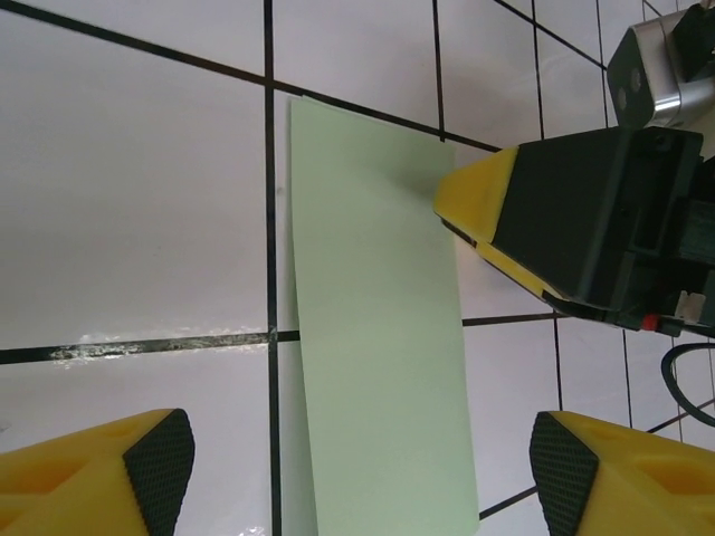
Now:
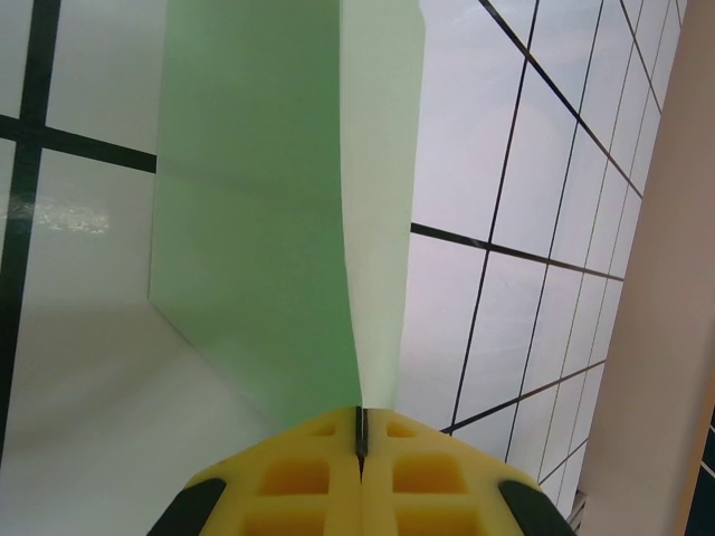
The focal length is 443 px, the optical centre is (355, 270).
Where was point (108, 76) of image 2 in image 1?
[298, 297]
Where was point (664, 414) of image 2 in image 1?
out of view
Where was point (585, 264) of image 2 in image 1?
hidden
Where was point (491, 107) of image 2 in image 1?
hidden
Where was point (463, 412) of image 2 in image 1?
hidden
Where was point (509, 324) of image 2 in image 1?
[597, 374]
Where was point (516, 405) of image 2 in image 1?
hidden
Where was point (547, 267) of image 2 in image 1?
hidden
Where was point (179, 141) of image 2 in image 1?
[334, 317]
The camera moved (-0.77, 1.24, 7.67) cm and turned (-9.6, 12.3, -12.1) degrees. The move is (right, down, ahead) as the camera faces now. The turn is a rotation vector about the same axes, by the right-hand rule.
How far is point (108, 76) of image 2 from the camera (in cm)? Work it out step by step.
In image 1: (298, 297)
Lens distortion: small
Corrected for the turn = (298, 297) rotated by (9.6, -12.3, 12.1) degrees = (200, 198)
Shift in y = 198 − 76 = 122 px
Pixels from centre = 198 − 270 = -72 px
Depth = (focal length × move down − pixels from centre × move ahead) ÷ shift = (443 × 1.24 − (-72) × 7.67) ÷ 122 = (549.32 − (-552.24)) ÷ 122 = 1101.56 ÷ 122 = 9.0 cm
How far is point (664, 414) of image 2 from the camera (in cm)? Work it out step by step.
In image 1: out of view, so can't triangulate
Estimated depth ≈ 56.7 cm
